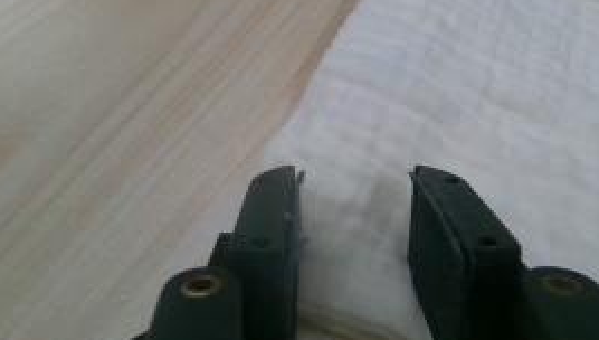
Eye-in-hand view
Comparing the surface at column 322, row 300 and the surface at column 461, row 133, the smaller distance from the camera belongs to the surface at column 322, row 300.
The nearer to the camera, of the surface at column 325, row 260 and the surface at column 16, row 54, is the surface at column 325, row 260.
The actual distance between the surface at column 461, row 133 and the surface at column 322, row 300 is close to 2.4 in.
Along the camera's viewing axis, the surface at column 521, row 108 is 5.4 in out.
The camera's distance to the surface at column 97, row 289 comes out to 4.3 in.
